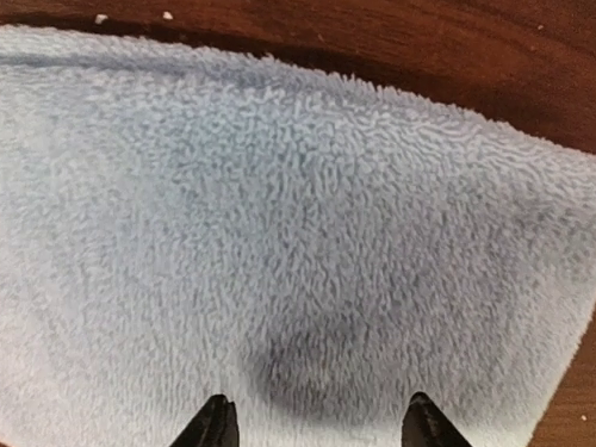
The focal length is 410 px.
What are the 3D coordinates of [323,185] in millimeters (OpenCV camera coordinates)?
(6, -8, 87)

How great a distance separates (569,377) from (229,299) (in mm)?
117

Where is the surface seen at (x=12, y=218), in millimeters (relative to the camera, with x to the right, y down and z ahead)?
(-81, 0, 95)

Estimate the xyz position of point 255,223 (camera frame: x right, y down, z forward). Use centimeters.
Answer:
(-1.0, 0.0, 9.1)

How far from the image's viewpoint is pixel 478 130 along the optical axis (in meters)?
0.080

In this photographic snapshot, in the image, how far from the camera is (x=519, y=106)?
94 millimetres

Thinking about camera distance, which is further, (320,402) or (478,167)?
(320,402)

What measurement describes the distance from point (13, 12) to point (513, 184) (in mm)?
153

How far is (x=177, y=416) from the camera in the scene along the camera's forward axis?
108 mm

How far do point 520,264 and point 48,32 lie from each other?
13.4cm

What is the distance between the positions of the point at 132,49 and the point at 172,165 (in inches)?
1.23

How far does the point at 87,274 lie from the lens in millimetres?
98

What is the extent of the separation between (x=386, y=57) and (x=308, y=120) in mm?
29

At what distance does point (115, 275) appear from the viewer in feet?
0.320

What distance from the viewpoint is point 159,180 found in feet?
0.297

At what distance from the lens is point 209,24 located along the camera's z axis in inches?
3.72

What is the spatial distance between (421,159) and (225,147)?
0.140ft

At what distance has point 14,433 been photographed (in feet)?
0.380

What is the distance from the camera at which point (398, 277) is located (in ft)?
0.300
